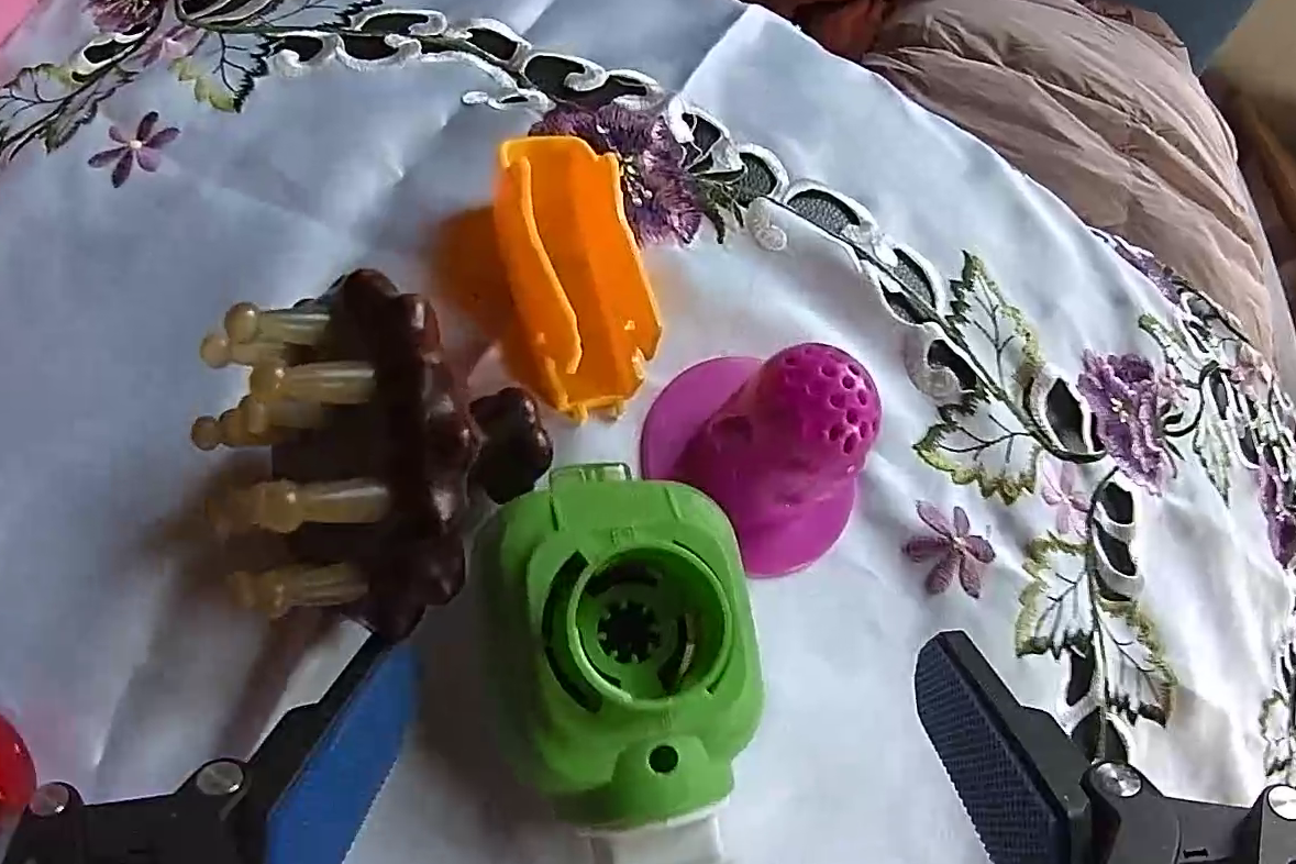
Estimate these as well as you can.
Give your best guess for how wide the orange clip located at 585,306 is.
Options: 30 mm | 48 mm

30 mm

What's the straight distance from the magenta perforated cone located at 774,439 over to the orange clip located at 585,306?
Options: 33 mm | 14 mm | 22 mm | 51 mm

51 mm

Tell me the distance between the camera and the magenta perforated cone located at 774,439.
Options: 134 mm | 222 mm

134 mm

